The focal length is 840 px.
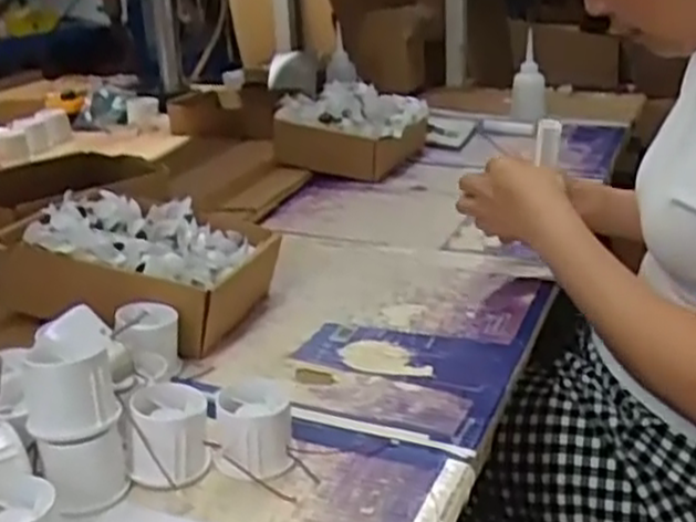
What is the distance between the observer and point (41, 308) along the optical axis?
0.76 m

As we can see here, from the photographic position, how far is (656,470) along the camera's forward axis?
0.75 m

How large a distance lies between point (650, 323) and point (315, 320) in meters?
0.32

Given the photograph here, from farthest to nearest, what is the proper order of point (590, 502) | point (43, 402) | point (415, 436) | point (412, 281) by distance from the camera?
point (412, 281) → point (590, 502) → point (415, 436) → point (43, 402)

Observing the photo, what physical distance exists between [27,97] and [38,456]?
1.41 m

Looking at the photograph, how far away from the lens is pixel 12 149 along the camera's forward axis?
1.35 m

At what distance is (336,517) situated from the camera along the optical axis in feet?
1.75

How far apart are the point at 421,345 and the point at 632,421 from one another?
0.714 ft

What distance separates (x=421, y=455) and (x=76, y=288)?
1.143 ft

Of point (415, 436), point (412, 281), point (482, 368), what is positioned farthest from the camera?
point (412, 281)

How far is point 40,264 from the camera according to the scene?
2.418 feet

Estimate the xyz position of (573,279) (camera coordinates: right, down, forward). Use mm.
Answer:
(193, 16, 712)

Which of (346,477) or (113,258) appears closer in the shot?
(346,477)

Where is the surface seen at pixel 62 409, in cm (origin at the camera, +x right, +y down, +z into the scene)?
(-17.8, 9.3, 52.5)

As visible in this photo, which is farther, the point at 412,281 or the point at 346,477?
the point at 412,281

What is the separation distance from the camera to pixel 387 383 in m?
0.69

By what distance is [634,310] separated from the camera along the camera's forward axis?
2.132 ft

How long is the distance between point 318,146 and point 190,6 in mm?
557

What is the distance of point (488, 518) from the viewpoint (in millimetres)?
858

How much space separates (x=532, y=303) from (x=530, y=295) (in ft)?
0.05

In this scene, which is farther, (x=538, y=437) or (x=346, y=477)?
(x=538, y=437)

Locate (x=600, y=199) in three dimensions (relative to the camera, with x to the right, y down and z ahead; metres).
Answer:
(0.278, -0.068, 0.919)

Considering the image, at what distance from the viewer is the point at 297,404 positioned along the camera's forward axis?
655 millimetres
